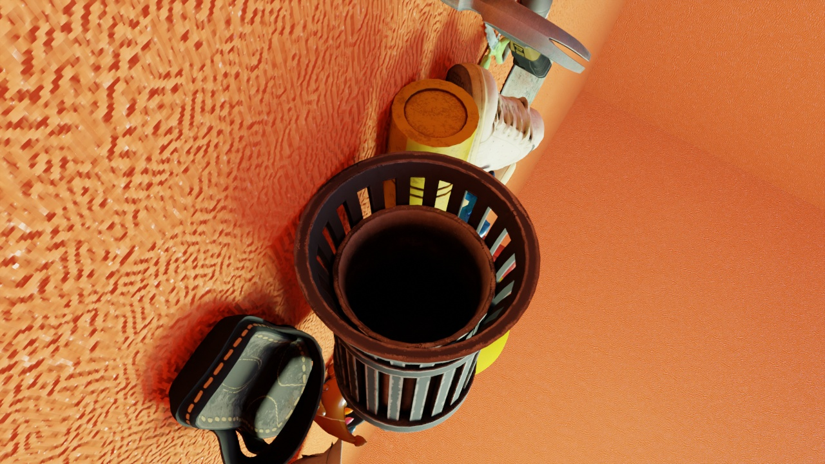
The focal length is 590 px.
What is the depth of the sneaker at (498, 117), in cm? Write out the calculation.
Edge pixels: (468, 63), (496, 170)
Physical size across the view ~ 11.6 cm
Size in the image = sqrt((496 - 468)**2 + (170 - 63)**2) = 111 px
Distance from the camera = focal length * physical size / size in the image = 590 * 11.6 / 111 = 61.7 cm
